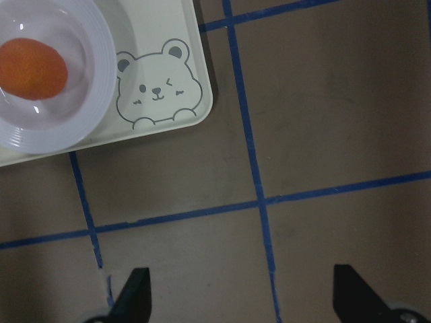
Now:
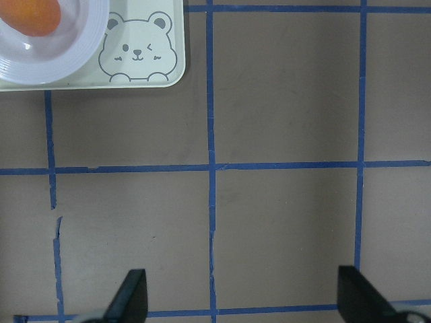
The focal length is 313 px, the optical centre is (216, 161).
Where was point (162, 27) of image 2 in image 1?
[179, 56]
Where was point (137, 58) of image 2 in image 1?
[157, 97]
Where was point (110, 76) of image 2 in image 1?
[132, 123]
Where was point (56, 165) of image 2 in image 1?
[95, 225]
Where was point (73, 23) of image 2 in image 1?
[81, 73]
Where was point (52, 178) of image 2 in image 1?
[94, 238]
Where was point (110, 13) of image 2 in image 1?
[119, 53]
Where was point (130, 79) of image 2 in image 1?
[154, 122]
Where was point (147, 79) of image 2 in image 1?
[172, 118]
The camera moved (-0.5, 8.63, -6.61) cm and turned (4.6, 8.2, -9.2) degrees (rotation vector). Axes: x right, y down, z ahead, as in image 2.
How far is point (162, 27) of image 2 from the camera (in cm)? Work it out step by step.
In image 1: (179, 56)
Lens distortion: small
Corrected for the turn = (179, 56) rotated by (-4.6, -8.2, 9.2) degrees = (150, 73)
Parallax in y = 73 - 27 = 46 px
Pixels from centre = 73 - 161 = -88 px
Depth = (focal length * move down - pixels from centre * move ahead) / parallax = (313 * 8.63 - (-88) * (-6.61)) / 46 = (2701.19 - 581.68) / 46 = 2119.51 / 46 = 46.1 cm
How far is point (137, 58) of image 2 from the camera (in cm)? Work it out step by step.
In image 1: (157, 97)
Lens distortion: small
Corrected for the turn = (157, 97) rotated by (-4.6, -8.2, 9.2) degrees = (120, 109)
Parallax in y = 109 - 58 = 51 px
Pixels from centre = 109 - 161 = -52 px
Depth = (focal length * move down - pixels from centre * move ahead) / parallax = (313 * 8.63 - (-52) * (-6.61)) / 51 = (2701.19 - 343.72) / 51 = 2357.47 / 51 = 46.2 cm
